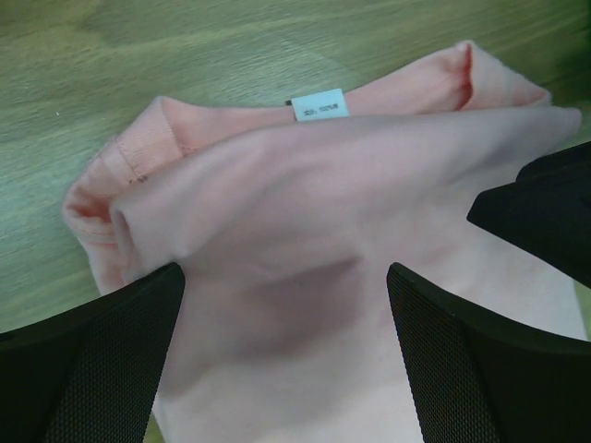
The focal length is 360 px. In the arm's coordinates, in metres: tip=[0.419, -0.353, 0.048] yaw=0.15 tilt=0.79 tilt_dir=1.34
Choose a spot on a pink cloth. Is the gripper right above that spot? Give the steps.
Pink cloth: pixel (283, 217)
Where the gripper would land: (277, 267)
Gap right in the picture ≈ 0.003 m
Gap up in the picture ≈ 0.022 m
Picture right, in the arm's axes = (cos(yaw), sin(yaw)) = (cos(0.15), sin(0.15)) = (0.989, 0.149)
Picture up, in the arm's axes = (-sin(yaw), cos(yaw)) = (-0.149, 0.989)
Move = gap right * picture right + gap up * picture up = 0.003 * (0.989, 0.149) + 0.022 * (-0.149, 0.989) = (0.000, 0.022) m
New position = tip + move = (0.419, -0.353) + (0.000, 0.022) = (0.419, -0.331) m
Distance to move = sqrt(0.000^2 + 0.022^2) = 0.022 m
Lined up (within 0.02 m)? 0.022 >= 0.02, so no
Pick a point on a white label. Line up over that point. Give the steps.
White label: pixel (323, 105)
Where the gripper would land: (277, 267)
Gap right in the picture ≈ 0.028 m
Gap up in the picture ≈ 0.071 m
Picture right, in the arm's axes = (cos(yaw), sin(yaw)) = (cos(0.15), sin(0.15)) = (0.989, 0.149)
Picture up, in the arm's axes = (-sin(yaw), cos(yaw)) = (-0.149, 0.989)
Move = gap right * picture right + gap up * picture up = 0.028 * (0.989, 0.149) + 0.071 * (-0.149, 0.989) = (0.017, 0.074) m
New position = tip + move = (0.419, -0.353) + (0.017, 0.074) = (0.436, -0.279) m
Distance to move = sqrt(0.017^2 + 0.074^2) = 0.076 m
Lined up before moving (within 0.02 m)? 0.076 >= 0.02, so no
